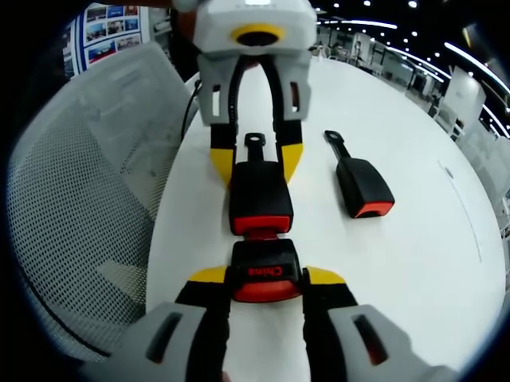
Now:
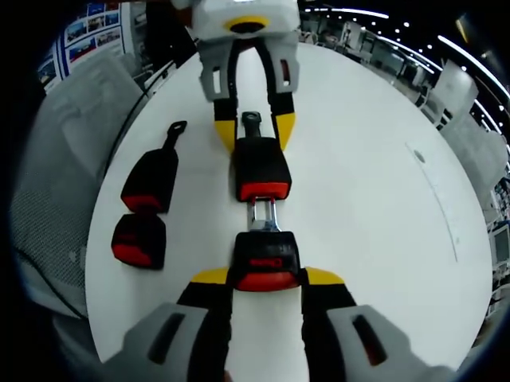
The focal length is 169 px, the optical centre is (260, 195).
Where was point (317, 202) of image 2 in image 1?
[400, 217]
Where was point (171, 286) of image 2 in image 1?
[298, 315]
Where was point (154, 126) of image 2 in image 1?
hidden
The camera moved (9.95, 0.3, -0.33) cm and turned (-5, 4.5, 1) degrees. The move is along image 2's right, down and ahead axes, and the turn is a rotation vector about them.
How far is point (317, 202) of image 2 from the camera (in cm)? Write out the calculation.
Same point in image 1: (400, 217)
Lens distortion: too large to triangulate
Depth ≈ 17.0 cm
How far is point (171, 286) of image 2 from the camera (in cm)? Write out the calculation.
Same point in image 1: (298, 315)
Lens distortion: too large to triangulate
Depth ≈ 11.6 cm
